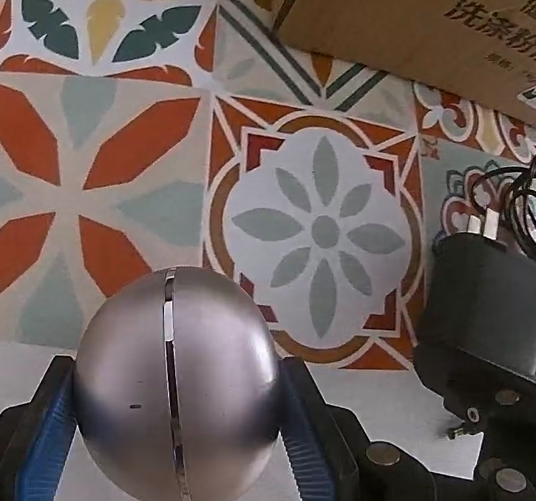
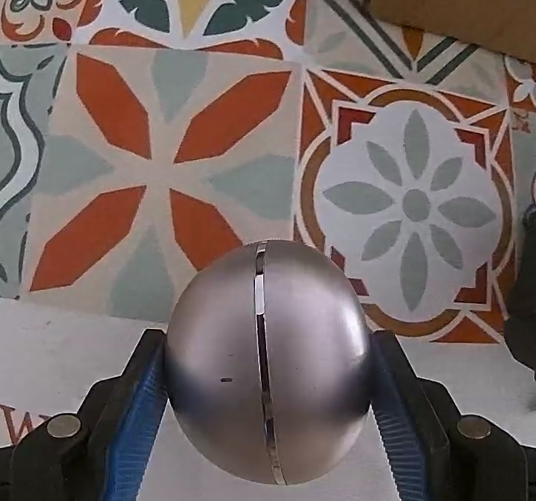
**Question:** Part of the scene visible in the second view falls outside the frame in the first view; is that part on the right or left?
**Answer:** left

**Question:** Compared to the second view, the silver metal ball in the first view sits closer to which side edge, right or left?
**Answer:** left

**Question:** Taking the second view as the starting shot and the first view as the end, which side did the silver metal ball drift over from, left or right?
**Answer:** right

